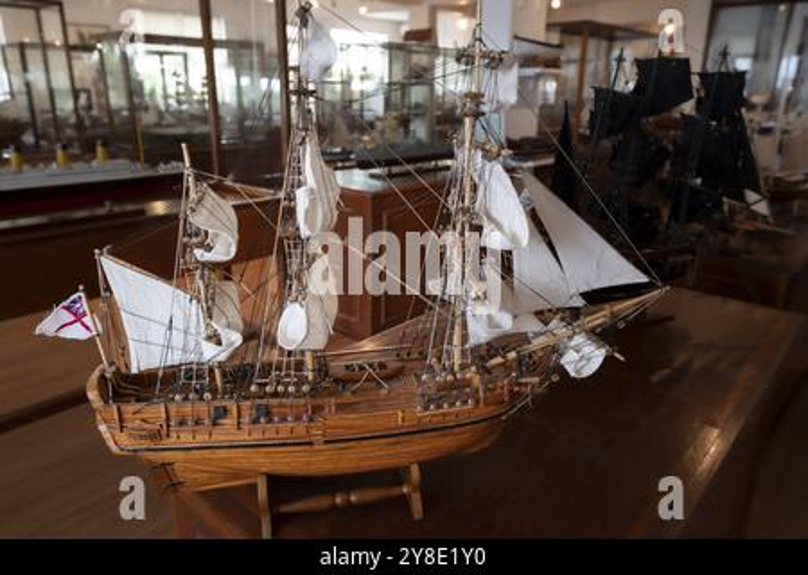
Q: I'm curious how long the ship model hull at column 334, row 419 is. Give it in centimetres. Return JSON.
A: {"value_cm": 74.5}
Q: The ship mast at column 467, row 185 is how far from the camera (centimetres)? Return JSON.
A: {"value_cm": 96.7}
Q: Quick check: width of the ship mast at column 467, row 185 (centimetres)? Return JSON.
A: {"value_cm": 1.0}
